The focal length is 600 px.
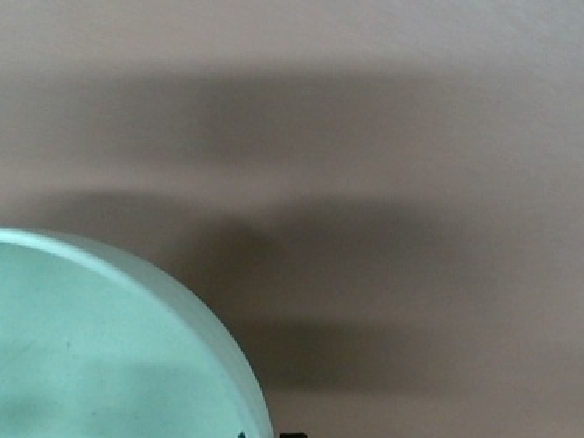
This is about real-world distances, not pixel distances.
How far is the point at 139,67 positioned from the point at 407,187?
9.8 cm

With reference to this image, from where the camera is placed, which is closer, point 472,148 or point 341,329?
point 472,148

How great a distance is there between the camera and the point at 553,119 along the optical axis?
7.26 inches

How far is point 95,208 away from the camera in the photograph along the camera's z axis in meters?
0.223

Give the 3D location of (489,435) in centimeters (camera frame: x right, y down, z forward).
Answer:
(7.3, 8.0, 21.7)

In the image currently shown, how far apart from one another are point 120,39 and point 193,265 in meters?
0.081

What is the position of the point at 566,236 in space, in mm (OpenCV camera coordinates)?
(89, 6, 193)

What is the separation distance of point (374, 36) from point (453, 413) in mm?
136

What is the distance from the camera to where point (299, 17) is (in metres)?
0.192

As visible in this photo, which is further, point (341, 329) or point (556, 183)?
point (341, 329)

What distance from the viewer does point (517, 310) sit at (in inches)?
7.97

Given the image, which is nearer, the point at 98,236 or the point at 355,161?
the point at 355,161

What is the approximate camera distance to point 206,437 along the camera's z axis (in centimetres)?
18.0

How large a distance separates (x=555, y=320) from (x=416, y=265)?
0.051 m

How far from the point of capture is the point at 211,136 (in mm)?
208

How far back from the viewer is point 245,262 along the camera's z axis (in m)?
0.217

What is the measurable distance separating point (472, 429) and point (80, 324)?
143 mm

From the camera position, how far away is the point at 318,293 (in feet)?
0.705

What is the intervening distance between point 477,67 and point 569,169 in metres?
0.043

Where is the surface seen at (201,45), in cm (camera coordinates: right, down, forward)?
(-2.9, -5.6, 20.0)

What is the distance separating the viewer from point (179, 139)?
0.210 metres
